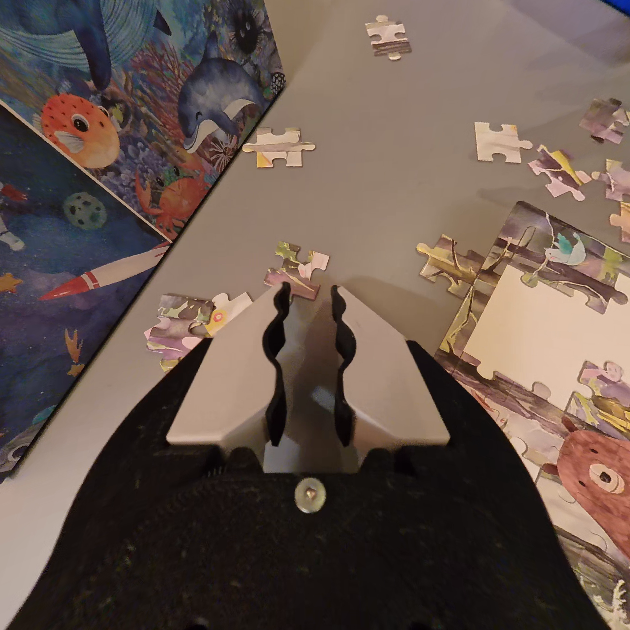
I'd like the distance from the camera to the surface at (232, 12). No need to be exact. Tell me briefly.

Its depth is about 15 cm.

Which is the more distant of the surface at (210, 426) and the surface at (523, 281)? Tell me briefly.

That would be the surface at (523, 281).

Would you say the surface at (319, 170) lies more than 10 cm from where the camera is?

Yes

